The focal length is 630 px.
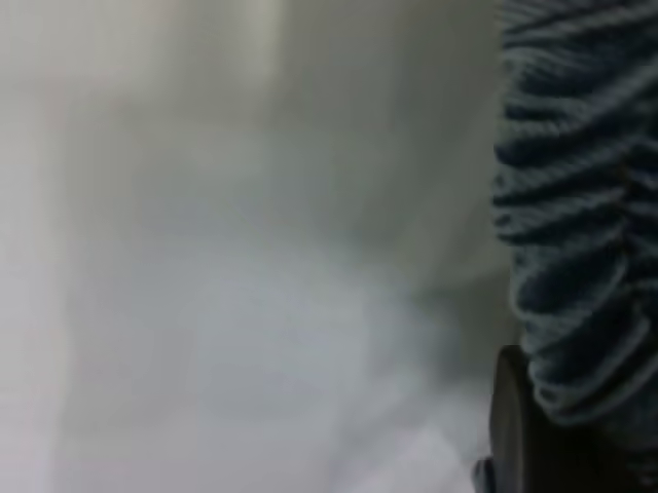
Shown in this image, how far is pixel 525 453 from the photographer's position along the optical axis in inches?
3.53

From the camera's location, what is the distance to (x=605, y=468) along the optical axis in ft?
0.286

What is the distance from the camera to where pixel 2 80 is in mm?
107

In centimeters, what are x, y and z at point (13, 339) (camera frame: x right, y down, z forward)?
(-6.5, 1.7, 12.8)

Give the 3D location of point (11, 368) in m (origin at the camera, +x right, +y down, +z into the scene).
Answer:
(-0.067, 0.024, 0.131)

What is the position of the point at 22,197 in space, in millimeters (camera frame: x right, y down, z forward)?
(-57, -10, 116)

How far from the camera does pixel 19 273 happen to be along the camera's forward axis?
0.122 m

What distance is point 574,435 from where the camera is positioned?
0.095 m

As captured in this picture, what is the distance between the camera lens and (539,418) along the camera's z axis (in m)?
0.099

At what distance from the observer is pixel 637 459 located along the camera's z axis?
0.099 m

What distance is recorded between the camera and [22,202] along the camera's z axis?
0.117m

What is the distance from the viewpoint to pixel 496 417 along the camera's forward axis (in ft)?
0.416
